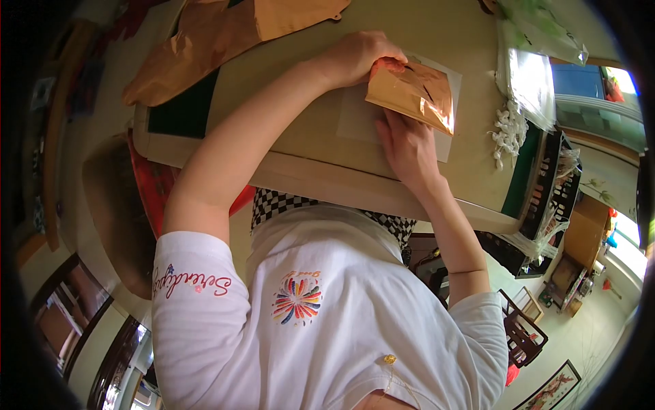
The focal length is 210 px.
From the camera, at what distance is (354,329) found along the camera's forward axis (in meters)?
0.200

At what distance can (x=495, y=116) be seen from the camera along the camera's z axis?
0.294m

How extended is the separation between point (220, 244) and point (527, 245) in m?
0.687

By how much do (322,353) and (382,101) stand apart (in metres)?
0.275

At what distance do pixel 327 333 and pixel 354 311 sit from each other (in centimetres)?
4.7

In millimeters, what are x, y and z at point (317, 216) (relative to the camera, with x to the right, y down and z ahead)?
(-30, 25, 411)

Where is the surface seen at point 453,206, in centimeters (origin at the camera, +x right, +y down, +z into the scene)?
(18.2, 0.4, 27.9)

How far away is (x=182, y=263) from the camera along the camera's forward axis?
13.8 centimetres

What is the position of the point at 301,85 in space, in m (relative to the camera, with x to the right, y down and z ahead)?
(-0.034, -0.125, 0.197)

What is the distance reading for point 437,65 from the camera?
0.260 metres

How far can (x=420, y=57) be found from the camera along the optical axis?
25.6 centimetres

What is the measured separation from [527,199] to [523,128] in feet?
0.655

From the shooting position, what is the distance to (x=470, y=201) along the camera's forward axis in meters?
0.352

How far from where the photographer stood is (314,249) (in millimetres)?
285

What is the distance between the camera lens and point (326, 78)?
20.9 cm

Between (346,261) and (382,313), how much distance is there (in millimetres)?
94

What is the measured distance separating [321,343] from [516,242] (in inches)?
23.30

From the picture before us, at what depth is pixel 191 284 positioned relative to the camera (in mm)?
133
